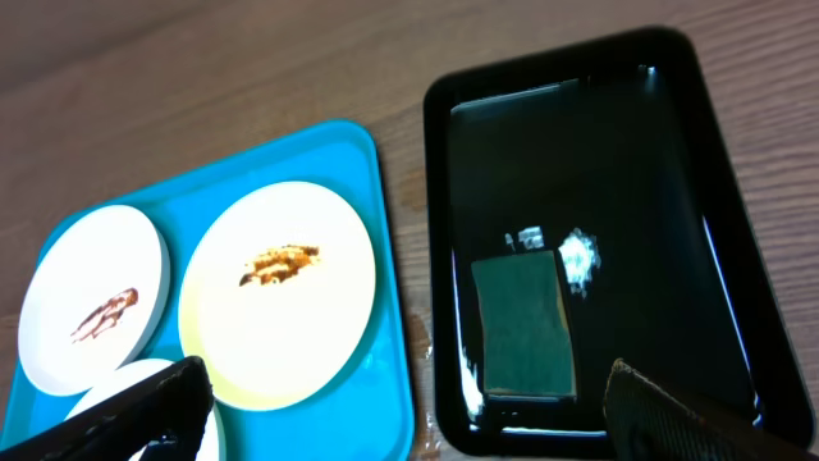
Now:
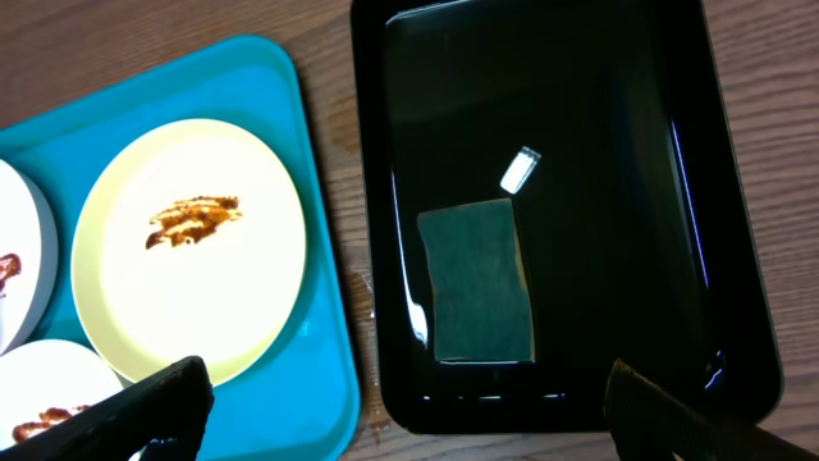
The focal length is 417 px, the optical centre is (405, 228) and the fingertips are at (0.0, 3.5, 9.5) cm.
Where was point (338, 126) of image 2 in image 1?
[407, 190]
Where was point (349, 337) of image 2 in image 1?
[408, 371]
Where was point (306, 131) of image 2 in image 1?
[381, 194]
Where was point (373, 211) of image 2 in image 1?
[434, 258]
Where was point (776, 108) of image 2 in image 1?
[793, 181]
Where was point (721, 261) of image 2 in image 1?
[749, 314]
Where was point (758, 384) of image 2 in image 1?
[792, 424]
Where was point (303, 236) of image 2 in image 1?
[373, 281]
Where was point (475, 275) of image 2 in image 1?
[521, 315]
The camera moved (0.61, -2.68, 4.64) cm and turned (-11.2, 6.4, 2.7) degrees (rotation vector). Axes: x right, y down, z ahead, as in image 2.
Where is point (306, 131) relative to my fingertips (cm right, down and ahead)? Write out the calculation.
In image 1: (381, 194)
Lens distortion: small
Corrected for the turn = (381, 194) rotated by (11.2, -6.4, -2.7) degrees = (328, 111)
Parallax in x = 328 − 306 = 22 px
Pixels from centre = 328 − 405 = -77 px
Depth = (focal length × move right − pixels from centre × move ahead) ÷ parallax = (417 × 0.61 − (-77) × 4.64) ÷ 22 = (254.37 − (-357.28)) ÷ 22 = 611.65 ÷ 22 = 27.8 cm
Right of the camera = (x − centre x) × depth ÷ focal length = (306 − 405) × 27.8 ÷ 417 = -6.6 cm
Down from the camera = (y − centre y) × depth ÷ focal length = (131 − 228) × 27.8 ÷ 417 = -6.5 cm
From the fingertips = (right, down, depth) − fingertips = (-6.6, -6.5, 27.8) − (0.0, 3.5, 9.5) = (-6.6, -10.0, 18.3) cm
Between the fingers? no
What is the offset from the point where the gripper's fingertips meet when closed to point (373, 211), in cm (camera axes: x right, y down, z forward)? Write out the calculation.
In image 1: (434, 258)
Lens distortion: small
Corrected for the turn = (434, 258) rotated by (11.2, -6.4, -2.7) degrees = (387, 176)
Parallax in y = 176 − 211 = -35 px
Pixels from centre = 176 − 228 = -52 px
Depth = (focal length × move down − pixels from centre × move ahead) ÷ parallax = (417 × (-2.68) − (-52) × 4.64) ÷ (-35) = (-1117.56 − (-241.28)) ÷ (-35) = -876.28 ÷ (-35) = 25.0 cm
Right of the camera = (x − centre x) × depth ÷ focal length = (373 − 405) × 25.0 ÷ 417 = -1.9 cm
Down from the camera = (y − centre y) × depth ÷ focal length = (211 − 228) × 25.0 ÷ 417 = -1.0 cm
From the fingertips = (right, down, depth) − fingertips = (-1.9, -1.0, 25.0) − (0.0, 3.5, 9.5) = (-1.9, -4.5, 15.5) cm
Between the fingers? no
